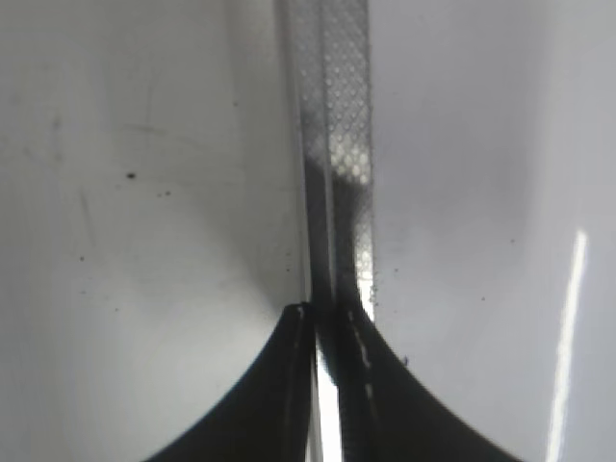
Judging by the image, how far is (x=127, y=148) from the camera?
0.349 feet

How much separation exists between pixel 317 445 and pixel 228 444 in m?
0.070

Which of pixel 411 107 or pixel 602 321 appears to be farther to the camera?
pixel 602 321

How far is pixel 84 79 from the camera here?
102mm

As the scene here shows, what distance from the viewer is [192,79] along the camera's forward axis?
0.101 m

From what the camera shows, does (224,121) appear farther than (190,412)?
No

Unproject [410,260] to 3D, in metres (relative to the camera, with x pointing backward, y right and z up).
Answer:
(-0.115, 0.025, -0.011)

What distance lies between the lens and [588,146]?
11.8 cm

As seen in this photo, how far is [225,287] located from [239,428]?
0.053 meters

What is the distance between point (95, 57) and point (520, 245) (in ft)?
0.350

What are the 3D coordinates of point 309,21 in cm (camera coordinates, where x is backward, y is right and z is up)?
(-9.4, 0.0, 3.8)

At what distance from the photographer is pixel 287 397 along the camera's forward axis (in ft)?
0.256

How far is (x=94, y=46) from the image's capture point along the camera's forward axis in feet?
0.328

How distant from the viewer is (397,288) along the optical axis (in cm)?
11.7

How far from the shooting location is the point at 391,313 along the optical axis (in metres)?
0.119

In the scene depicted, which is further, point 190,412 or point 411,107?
point 190,412

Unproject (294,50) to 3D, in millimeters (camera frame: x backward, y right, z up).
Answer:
(-98, -3, 34)

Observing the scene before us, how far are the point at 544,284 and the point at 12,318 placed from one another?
133mm

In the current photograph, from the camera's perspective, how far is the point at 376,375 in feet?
0.278

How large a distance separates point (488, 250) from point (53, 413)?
0.397ft

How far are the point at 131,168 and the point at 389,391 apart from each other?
7.3 centimetres
